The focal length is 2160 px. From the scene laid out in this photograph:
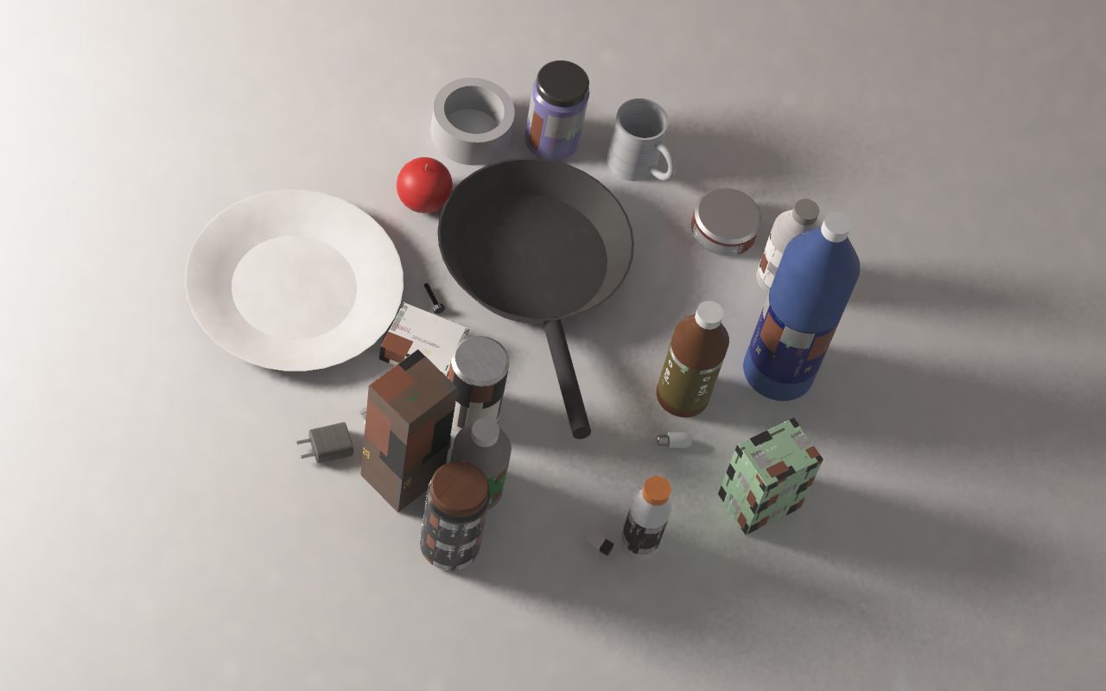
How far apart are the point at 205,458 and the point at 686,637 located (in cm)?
58.2

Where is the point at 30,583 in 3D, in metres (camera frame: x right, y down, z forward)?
(-0.569, 0.259, 2.352)

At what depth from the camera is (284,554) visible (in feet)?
7.89

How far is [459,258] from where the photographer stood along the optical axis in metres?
2.64

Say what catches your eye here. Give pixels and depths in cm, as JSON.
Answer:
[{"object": "plate", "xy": [294, 280], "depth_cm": 259.3}]

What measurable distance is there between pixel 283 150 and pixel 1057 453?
1.02 m

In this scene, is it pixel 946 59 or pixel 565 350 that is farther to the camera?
pixel 946 59

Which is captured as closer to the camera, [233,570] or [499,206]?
[233,570]

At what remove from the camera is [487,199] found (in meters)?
2.68

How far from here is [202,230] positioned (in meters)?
2.59

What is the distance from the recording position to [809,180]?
277.0 centimetres

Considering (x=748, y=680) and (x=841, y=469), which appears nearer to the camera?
(x=748, y=680)

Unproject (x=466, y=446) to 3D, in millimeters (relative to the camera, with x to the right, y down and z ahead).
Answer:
(-96, 111, 2380)

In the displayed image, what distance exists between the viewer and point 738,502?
2.47 m

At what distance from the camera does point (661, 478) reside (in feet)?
7.74

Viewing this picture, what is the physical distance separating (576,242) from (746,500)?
0.42 m

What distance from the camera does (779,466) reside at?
2401 millimetres

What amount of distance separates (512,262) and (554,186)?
120 millimetres
